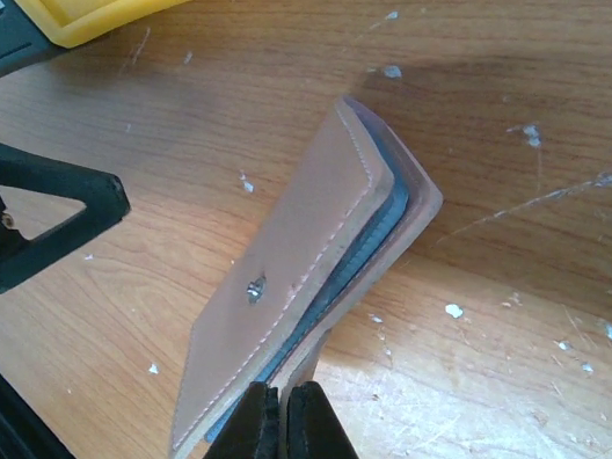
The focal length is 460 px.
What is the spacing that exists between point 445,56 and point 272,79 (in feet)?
0.224

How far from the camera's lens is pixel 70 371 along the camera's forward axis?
0.917 ft

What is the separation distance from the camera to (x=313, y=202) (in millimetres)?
120

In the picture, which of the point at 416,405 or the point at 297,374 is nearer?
the point at 297,374

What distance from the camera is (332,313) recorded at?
10.2 cm

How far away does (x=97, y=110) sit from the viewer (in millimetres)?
253

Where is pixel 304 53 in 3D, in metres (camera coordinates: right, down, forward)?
(-0.001, -0.066, 0.173)

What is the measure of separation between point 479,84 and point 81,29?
170 millimetres

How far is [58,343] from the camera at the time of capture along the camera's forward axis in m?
0.287

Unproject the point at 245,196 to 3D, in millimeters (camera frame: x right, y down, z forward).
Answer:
(-26, -14, 191)

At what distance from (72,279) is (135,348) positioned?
0.237ft

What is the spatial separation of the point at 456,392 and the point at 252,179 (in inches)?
4.34

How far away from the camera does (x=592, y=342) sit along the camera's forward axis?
123mm

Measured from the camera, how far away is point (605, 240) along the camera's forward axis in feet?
0.397

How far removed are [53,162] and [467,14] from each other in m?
0.141

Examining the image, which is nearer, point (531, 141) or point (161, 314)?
point (531, 141)

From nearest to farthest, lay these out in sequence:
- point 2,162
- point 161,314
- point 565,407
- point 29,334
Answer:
point 565,407
point 2,162
point 161,314
point 29,334

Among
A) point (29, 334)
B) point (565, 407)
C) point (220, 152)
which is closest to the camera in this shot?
point (565, 407)

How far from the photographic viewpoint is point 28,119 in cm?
30.3

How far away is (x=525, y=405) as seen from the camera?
0.433 ft

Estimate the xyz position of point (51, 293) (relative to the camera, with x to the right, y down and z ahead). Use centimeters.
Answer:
(-17.0, 4.3, 29.0)

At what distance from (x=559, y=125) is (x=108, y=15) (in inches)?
6.88

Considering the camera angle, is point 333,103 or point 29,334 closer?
point 333,103
